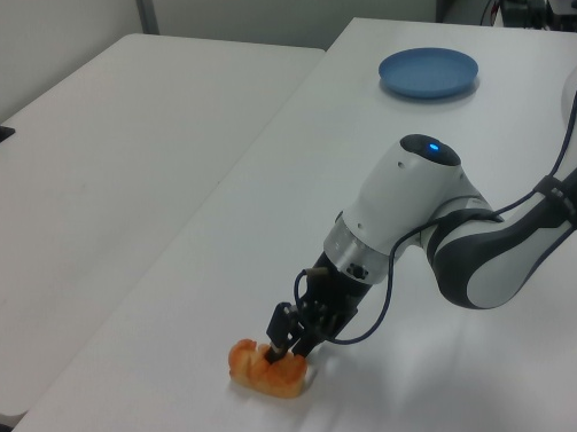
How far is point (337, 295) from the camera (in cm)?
83.6
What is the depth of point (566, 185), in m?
0.73
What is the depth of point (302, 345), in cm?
94.1
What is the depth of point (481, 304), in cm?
75.6
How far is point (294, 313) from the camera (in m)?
0.85
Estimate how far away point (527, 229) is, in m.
0.73
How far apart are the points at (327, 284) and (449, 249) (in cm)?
15.7
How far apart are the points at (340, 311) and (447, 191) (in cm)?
19.5
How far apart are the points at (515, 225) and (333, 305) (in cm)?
23.8
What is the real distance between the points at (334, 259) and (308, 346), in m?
0.17
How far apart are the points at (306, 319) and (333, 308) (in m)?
0.04
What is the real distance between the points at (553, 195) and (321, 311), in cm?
31.4
